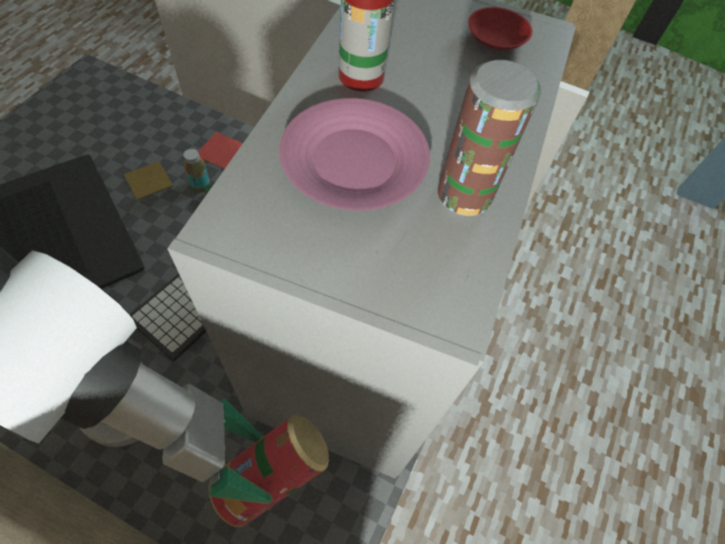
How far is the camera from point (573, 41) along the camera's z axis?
198.6 cm

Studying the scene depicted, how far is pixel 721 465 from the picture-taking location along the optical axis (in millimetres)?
1548

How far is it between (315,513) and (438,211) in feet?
1.921

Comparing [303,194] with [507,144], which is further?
[303,194]

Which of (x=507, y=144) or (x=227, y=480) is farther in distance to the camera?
(x=227, y=480)

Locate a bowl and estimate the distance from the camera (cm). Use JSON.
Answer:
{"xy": [499, 28], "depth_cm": 62.6}

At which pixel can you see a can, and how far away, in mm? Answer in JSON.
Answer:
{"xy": [275, 468], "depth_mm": 528}

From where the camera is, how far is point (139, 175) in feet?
3.784

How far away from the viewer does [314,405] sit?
2.228 ft

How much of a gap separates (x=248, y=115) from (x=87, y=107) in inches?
21.81

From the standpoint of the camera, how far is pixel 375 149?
1.674ft

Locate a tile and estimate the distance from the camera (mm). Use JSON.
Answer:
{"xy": [148, 180], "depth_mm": 1147}

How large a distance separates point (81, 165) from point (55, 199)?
10.2 centimetres

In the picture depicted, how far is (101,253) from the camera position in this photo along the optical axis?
1.035m

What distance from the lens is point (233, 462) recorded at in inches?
22.00

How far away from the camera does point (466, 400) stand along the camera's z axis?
1.598m

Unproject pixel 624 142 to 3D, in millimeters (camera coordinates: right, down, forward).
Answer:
(1137, -560, 2229)

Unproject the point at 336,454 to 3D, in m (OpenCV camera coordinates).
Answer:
(-0.044, 0.312, 0.879)

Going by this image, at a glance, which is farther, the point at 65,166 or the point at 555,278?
the point at 555,278

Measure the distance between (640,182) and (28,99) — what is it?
213.9 centimetres
